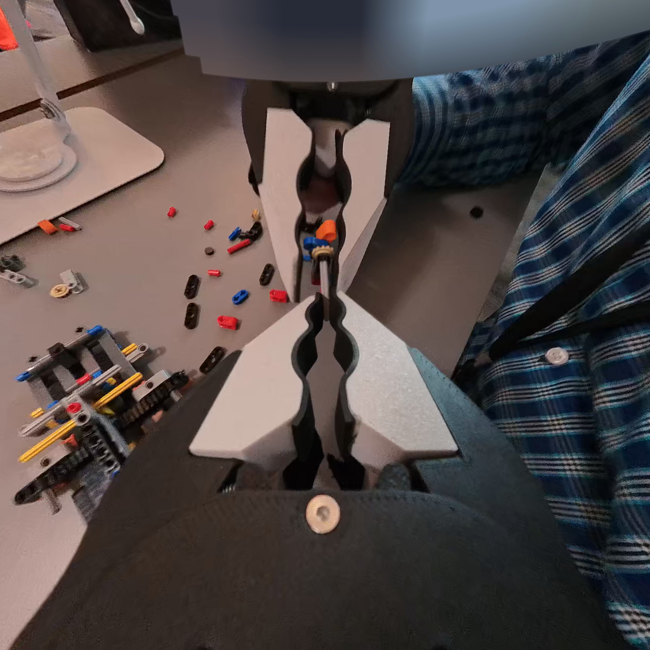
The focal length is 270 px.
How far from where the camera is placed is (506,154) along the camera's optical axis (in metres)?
0.308

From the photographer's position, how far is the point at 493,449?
0.209 feet

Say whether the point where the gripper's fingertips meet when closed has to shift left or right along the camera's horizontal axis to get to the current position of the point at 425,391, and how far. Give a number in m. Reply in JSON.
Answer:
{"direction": "right", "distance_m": 0.029}

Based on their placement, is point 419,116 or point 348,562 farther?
point 419,116

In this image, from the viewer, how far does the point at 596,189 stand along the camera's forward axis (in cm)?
17.2

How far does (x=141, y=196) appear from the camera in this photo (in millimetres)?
287

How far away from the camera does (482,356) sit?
20.7cm

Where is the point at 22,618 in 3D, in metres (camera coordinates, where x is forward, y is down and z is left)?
(0.139, 0.149, 0.154)

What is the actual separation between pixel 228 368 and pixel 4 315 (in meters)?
0.256

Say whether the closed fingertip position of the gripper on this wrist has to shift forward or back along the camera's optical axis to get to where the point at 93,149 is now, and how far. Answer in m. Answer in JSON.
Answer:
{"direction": "forward", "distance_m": 0.160}

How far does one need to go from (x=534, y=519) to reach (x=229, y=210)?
12.45 inches

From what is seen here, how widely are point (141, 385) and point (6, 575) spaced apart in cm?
11.2

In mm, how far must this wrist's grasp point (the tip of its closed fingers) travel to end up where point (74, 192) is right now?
308

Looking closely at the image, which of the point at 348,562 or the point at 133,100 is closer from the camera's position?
the point at 348,562

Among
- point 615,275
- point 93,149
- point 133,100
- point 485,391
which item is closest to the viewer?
point 615,275

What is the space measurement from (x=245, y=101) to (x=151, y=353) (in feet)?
0.586

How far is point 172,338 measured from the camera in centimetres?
21.5

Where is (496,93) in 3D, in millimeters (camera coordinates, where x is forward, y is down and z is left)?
(263, -222, -165)

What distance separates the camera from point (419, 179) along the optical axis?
312 millimetres

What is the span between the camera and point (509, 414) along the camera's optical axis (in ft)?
0.565

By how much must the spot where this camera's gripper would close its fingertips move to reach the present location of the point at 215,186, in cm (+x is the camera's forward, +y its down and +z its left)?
(15.2, -13.8, 12.2)

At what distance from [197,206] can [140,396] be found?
0.203 metres

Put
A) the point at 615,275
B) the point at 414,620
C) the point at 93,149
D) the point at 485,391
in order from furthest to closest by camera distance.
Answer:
the point at 93,149 > the point at 485,391 > the point at 615,275 > the point at 414,620

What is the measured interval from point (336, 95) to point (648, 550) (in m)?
0.238

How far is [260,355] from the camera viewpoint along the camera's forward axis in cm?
9.2

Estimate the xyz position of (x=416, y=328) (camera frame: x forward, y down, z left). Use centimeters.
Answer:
(23.6, 0.3, -7.9)
